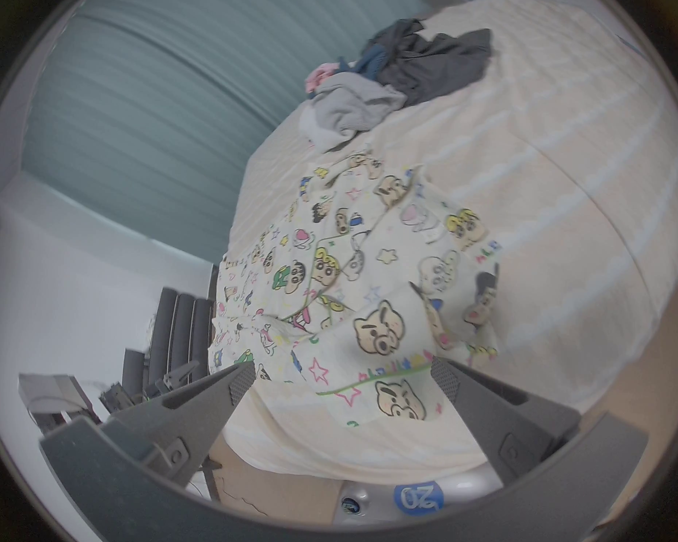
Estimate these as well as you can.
**What's the camera's distance to point <418, 131>, in centimeters? Round it.**
Its depth is about 25 centimetres.

**How far does point <353, 307> lie from the point of view of this shot, in centimeters? Round it.**
About 22 centimetres from the camera.

**Next, the distance between point <353, 307> and point <281, 173>. I need it in centimeters. Round it.**
Roughly 52 centimetres in a straight line.

**What depth does the camera see point <367, 235> at, in centimeters? Round it.**
The camera is 24 centimetres from point <367, 235>.

**Distance of point <240, 321> from the lens, in centimeters? Round it.**
Roughly 34 centimetres from the viewpoint.

**Along the viewing direction, how far away is point <433, 353>, in centimeters? Round it.**
About 12 centimetres from the camera.

**Which is closer: point <281, 173>, point <445, 198>?**
point <445, 198>

